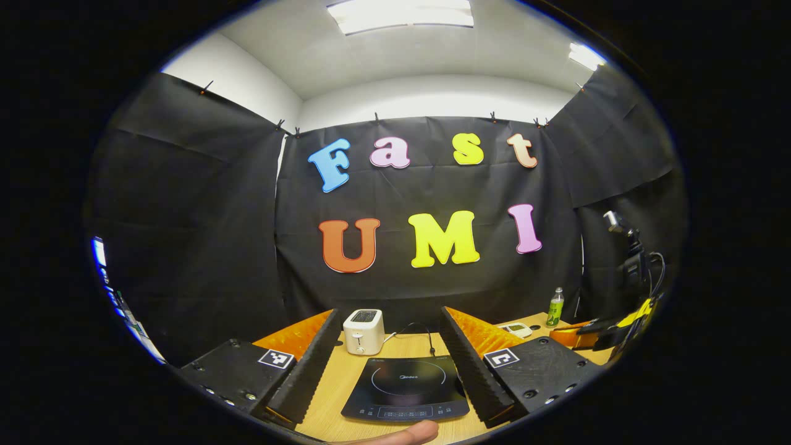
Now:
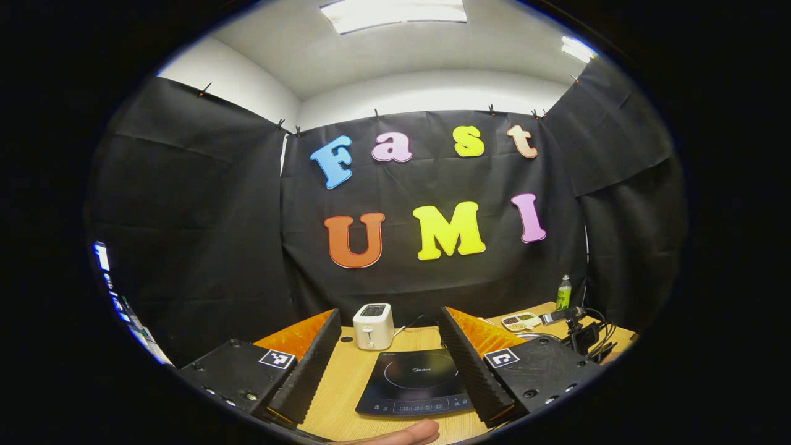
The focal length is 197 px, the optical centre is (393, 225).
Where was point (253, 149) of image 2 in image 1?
[251, 150]
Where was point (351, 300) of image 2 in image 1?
[344, 304]
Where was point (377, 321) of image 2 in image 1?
[367, 327]
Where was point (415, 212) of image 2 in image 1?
[411, 220]
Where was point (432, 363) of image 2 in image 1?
[421, 370]
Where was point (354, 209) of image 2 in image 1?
[349, 214]
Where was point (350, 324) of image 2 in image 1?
[342, 327]
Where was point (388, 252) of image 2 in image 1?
[382, 258]
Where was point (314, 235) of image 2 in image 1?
[309, 238]
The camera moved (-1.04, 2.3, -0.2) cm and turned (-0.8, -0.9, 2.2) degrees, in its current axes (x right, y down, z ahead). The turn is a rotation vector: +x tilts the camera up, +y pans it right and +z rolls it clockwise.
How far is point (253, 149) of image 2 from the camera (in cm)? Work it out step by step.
Match in image 1: (251, 150)
Lens distortion: too large to triangulate
Depth ~ 86.5 cm
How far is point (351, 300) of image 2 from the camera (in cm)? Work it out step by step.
Match in image 1: (344, 304)
Lens distortion: too large to triangulate
Depth ~ 90.2 cm
